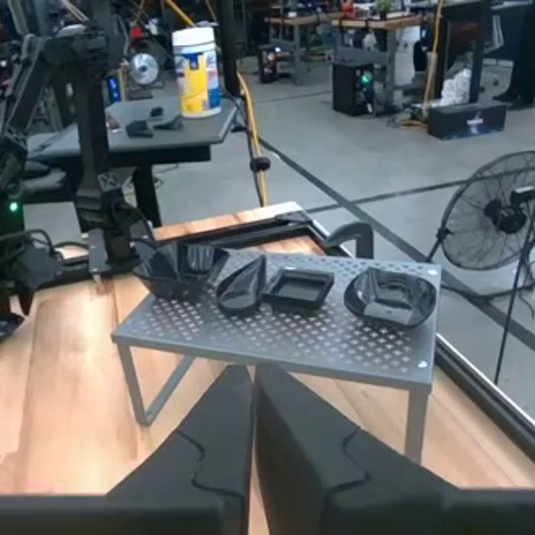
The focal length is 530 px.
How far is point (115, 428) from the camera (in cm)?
63.4
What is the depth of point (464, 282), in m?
2.313
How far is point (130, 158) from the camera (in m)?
1.241
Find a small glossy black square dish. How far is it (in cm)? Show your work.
Location: (295, 292)
Opposite edges: (266, 287), (327, 294)
Size in pixels = √((327 - 266)² + (294 - 287)²) = 61 px
True size ≈ 6.5 cm
Depth = focal length × true size / size in pixels = 530 × 6.5 / 61 = 56.5 cm
